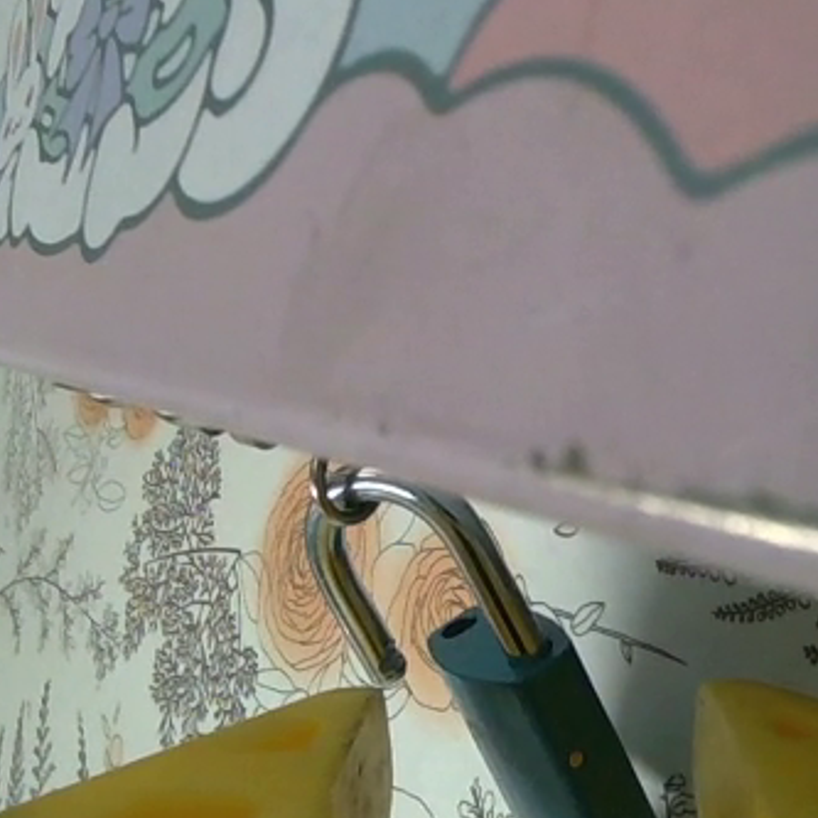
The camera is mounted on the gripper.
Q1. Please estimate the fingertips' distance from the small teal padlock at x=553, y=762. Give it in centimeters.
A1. 0.3 centimeters

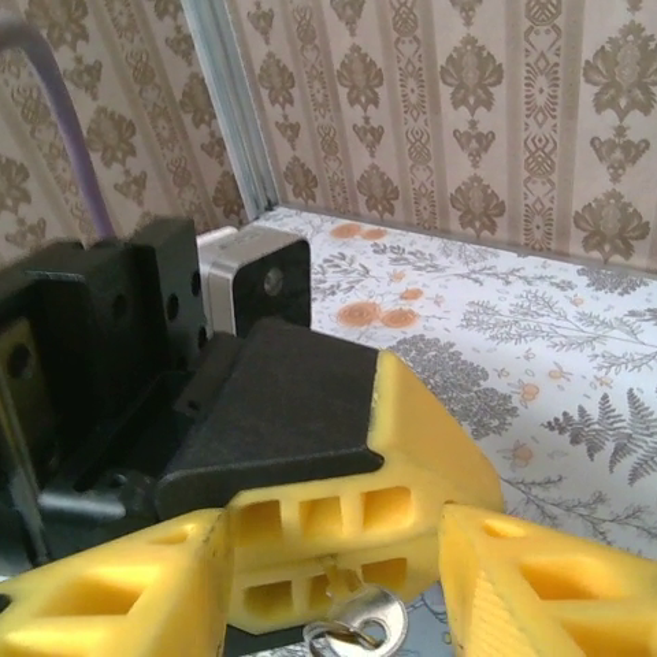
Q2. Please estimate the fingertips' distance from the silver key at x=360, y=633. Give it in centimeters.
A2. 3.1 centimeters

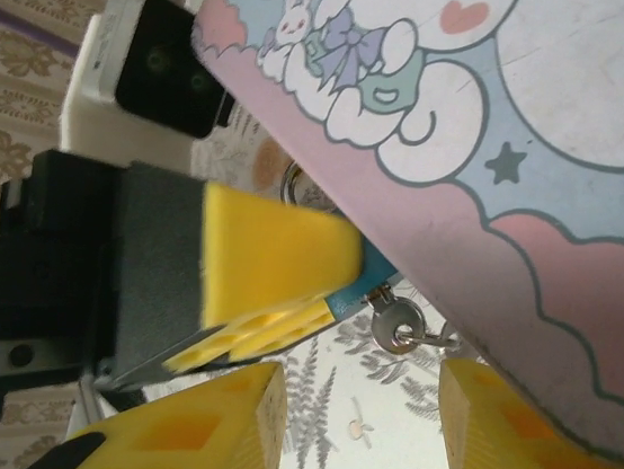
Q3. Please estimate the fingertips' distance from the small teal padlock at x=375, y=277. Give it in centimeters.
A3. 2.6 centimeters

